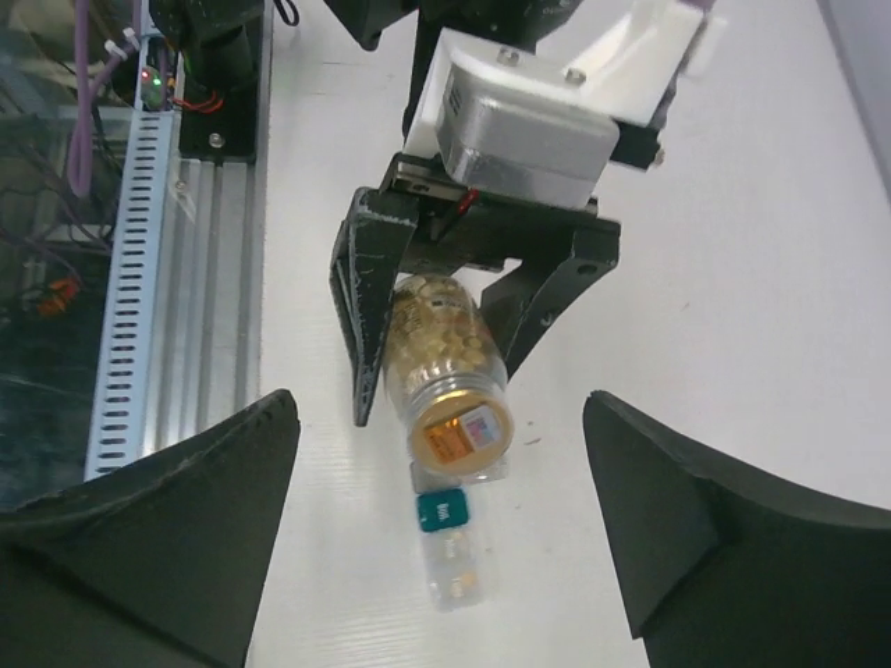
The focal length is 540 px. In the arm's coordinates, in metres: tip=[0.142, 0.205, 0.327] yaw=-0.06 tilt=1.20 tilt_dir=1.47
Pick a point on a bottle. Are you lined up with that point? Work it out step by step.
Bottle: at (448, 379)
Where the gripper would land if lowered straight down: (429, 425)
Error right in the image ≈ 0.007 m
Error up in the image ≈ 0.016 m
Image right, in the arm's axes = (cos(yaw), sin(yaw)) = (cos(-0.06), sin(-0.06)) = (0.998, -0.060)
Image up, in the arm's axes = (-sin(yaw), cos(yaw)) = (0.060, 0.998)
Move = error right * image right + error up * image up = 0.007 * (0.998, -0.060) + 0.016 * (0.060, 0.998) = (0.008, 0.016) m
New position = tip + move = (0.142, 0.205) + (0.008, 0.016) = (0.150, 0.221) m
Length of the move = sqrt(0.008^2 + 0.016^2) = 0.018 m
Lined up (within 0.02 m)? 0.018 < 0.02, so yes
